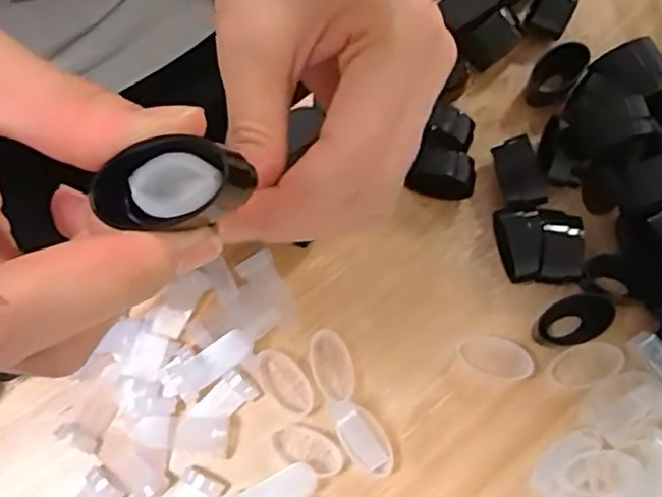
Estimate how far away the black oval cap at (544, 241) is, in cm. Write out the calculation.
Edges: (496, 245), (584, 245)
Actual span ≈ 3.9 cm
Apparent span = 584 - 496 = 88 px
Focal length ≈ 640 px
Depth = focal length * actual span / apparent span = 640 * 3.9 / 88 = 28.4 cm
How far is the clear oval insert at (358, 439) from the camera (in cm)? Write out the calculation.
Edges: (338, 402), (386, 475)
Actual span ≈ 3.6 cm
Apparent span = sqrt((386 - 338)^2 + (475 - 402)^2) = 87 px
Depth = focal length * actual span / apparent span = 640 * 3.6 / 87 = 26.5 cm
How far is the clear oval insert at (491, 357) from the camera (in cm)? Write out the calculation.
Edges: (460, 344), (534, 369)
Actual span ≈ 3.4 cm
Apparent span = sqrt((534 - 460)^2 + (369 - 344)^2) = 78 px
Depth = focal length * actual span / apparent span = 640 * 3.4 / 78 = 27.9 cm
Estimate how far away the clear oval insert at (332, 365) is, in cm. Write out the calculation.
Edges: (322, 330), (341, 401)
Actual span ≈ 3.3 cm
Apparent span = sqrt((341 - 322)^2 + (401 - 330)^2) = 73 px
Depth = focal length * actual span / apparent span = 640 * 3.3 / 73 = 28.9 cm
